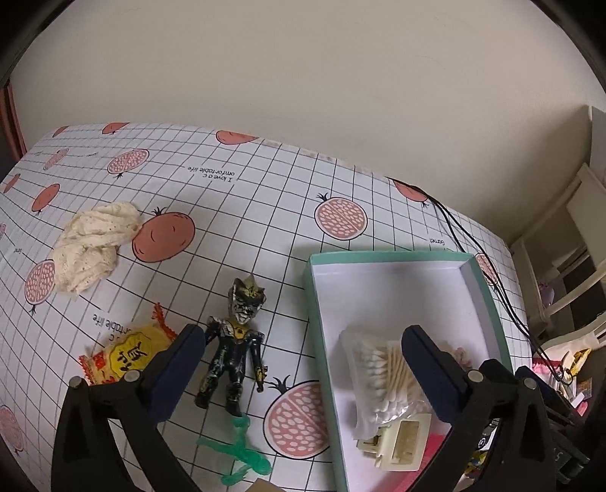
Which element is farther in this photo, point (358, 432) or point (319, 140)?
point (319, 140)

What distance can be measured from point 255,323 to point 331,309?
6.6 cm

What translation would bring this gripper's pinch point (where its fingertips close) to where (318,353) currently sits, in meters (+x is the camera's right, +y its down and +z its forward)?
(0.015, 0.036, 0.037)

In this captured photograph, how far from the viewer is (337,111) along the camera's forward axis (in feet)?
1.00

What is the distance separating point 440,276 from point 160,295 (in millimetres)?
300

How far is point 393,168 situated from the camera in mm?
366

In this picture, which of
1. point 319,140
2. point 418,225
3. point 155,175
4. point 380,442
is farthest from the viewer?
point 319,140

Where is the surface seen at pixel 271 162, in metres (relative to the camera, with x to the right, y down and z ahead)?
(-0.038, -0.134, 0.300)

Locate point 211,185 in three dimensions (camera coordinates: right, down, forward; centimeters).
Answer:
(-10.5, -9.0, 25.7)

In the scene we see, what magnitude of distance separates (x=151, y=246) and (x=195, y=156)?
6.16 inches

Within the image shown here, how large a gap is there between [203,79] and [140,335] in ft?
1.25

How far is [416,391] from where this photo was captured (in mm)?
128

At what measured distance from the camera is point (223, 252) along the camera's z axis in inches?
8.35

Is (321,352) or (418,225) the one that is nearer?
(321,352)

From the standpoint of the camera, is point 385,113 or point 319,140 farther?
point 319,140

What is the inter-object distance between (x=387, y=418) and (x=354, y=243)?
180 mm

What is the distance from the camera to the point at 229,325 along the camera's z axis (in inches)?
5.88

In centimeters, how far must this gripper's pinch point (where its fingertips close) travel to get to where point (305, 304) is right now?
7.0

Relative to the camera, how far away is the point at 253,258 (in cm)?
21.5

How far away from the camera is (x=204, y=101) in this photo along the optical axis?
0.30 metres

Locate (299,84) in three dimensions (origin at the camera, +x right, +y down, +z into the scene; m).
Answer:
(-0.001, -0.264, 0.278)

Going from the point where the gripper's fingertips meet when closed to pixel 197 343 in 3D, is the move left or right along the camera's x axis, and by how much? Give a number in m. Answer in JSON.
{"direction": "left", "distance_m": 0.045}

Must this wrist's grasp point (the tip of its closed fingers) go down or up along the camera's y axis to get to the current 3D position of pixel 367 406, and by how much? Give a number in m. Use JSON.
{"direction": "down", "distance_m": 0.059}

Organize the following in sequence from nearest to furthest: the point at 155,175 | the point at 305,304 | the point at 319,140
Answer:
the point at 305,304 < the point at 155,175 < the point at 319,140

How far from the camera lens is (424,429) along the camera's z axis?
0.12 m

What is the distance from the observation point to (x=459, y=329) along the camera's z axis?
0.693 feet

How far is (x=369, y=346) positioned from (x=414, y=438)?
0.09m
